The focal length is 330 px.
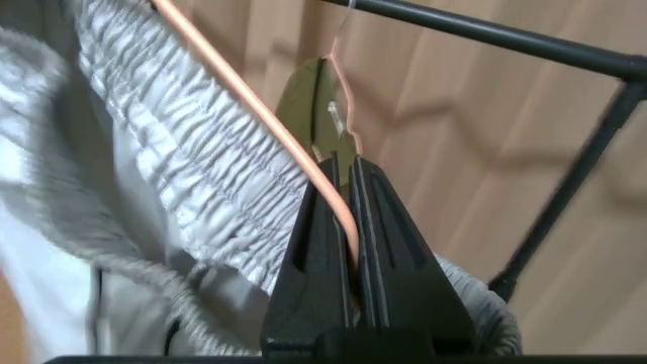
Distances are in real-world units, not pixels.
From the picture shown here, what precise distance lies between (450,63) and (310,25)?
255 millimetres

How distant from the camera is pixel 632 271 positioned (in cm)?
56.5

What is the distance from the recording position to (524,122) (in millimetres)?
527

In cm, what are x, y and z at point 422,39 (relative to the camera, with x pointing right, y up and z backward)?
(16.7, 23.9, -54.2)

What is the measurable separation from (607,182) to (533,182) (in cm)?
10.3

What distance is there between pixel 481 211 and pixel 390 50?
34.4 centimetres

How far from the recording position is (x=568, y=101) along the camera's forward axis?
493 mm

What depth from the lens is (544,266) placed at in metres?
0.62

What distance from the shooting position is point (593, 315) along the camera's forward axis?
622 millimetres

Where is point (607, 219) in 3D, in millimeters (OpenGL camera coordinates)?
(483, -62, -548)

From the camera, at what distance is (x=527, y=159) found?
0.55m

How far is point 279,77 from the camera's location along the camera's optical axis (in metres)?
0.66

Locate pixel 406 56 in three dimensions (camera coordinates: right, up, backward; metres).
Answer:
(0.146, 0.218, -0.561)

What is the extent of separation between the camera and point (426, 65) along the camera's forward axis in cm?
55.8

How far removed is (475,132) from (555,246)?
0.857ft

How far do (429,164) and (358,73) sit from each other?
0.720 ft

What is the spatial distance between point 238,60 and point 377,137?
328 mm

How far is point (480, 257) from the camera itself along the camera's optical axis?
26.03 inches
